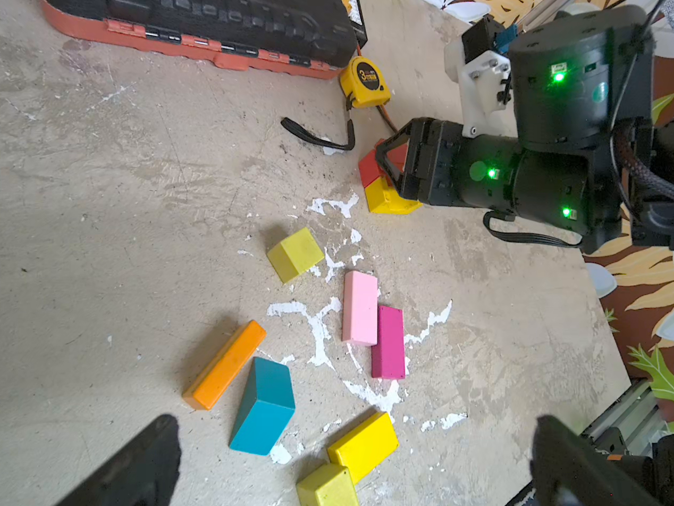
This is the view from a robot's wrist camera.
[request] Which direction should the pink bar at (360,284) be pushed, toward the camera or away from the camera, so it ends up the same distance from the lens as the orange bar at (211,383)?
[reply] toward the camera
[request] If the lens is focused on the pink bar at (360,284), should I tell the photographer to turn the focus farther or nearer to sharpen the orange bar at (211,383)?
[reply] nearer
[request] In the camera's view, should the gripper head right or left to get from the orange bar at (211,383) to the yellow cube at (328,497)?
[reply] right
[request] Which way should I push the yellow cube at (328,497) to get it closer to the orange bar at (211,383): right or left, from the camera's view?
[reply] left
